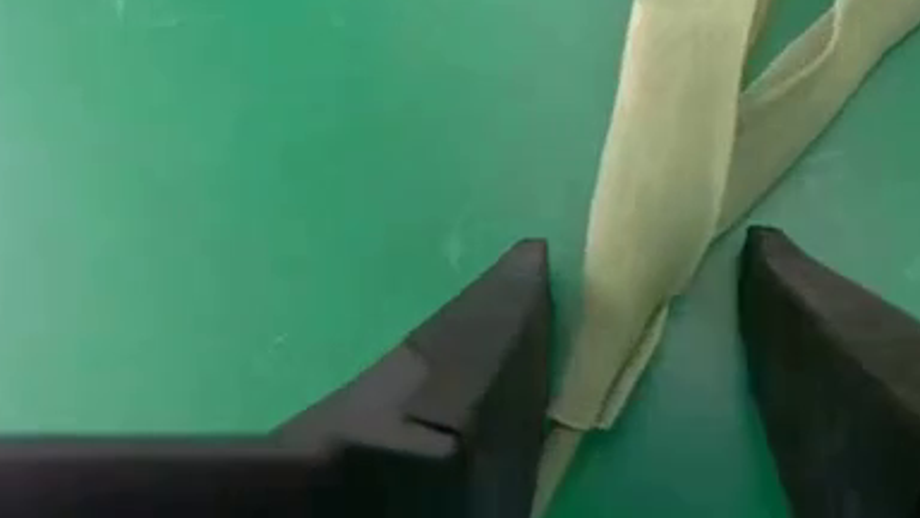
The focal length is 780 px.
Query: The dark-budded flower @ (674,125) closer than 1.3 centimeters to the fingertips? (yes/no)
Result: No
